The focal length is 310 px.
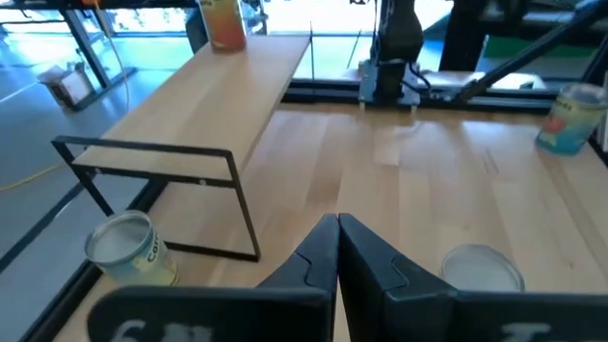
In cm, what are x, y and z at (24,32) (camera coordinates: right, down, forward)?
(-314.0, -156.0, 350.9)

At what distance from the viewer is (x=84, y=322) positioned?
1.185 ft

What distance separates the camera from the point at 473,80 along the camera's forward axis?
0.61 m

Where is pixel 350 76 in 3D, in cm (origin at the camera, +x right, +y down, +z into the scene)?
(10.9, -22.2, 73.5)

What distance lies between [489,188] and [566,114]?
0.569ft

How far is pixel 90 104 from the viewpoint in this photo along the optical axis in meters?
2.53

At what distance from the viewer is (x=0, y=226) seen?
5.197 ft

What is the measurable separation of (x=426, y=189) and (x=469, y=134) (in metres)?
0.18

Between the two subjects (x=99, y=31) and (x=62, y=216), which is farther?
(x=99, y=31)

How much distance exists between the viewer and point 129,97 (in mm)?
2578

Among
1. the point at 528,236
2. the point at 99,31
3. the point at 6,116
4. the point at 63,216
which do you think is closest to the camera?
the point at 528,236

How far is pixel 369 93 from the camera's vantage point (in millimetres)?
663

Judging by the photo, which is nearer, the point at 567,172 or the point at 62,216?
the point at 567,172

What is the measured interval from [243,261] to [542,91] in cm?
68.6

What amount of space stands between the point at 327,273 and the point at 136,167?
33.0 centimetres

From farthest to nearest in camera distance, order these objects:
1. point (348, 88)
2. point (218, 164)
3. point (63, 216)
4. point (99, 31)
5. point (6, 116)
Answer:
1. point (99, 31)
2. point (6, 116)
3. point (63, 216)
4. point (348, 88)
5. point (218, 164)

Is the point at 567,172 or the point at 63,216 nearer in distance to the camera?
the point at 567,172

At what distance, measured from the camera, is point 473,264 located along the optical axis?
11.33 inches

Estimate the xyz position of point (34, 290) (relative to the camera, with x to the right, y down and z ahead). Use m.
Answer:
(-1.125, 0.498, 1.291)

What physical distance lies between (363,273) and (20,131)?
3044 mm

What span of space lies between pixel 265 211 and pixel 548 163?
475 millimetres

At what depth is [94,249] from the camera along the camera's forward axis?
1.072 feet

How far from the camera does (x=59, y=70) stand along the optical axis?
2.48 meters
